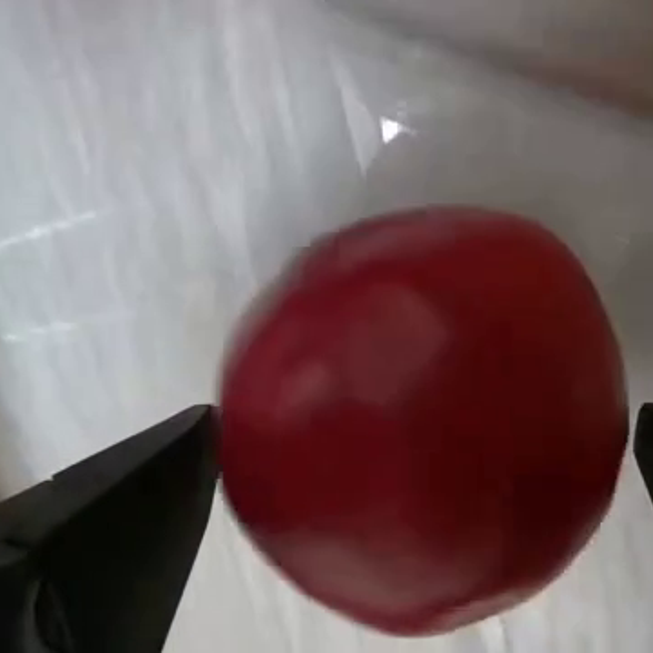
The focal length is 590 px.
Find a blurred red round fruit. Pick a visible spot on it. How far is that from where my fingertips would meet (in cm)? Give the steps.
Where the fingertips would meet: pixel (428, 435), depth ≈ 11.0 cm
Blurred red round fruit: pixel (423, 418), depth ≈ 8.5 cm
Ahead = object depth - fingertip depth = 8.5 - 11.0 = -2.5 cm
Right of the fingertips ≈ -0.3 cm
Down from the fingertips ≈ -0.7 cm
Distance = √(ahead² + right² + down²) = √((-2.5)² + (-0.3)² + (-0.7)²) = 2.6 cm
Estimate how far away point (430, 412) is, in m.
0.085
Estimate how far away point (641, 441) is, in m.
0.105
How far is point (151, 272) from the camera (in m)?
0.152
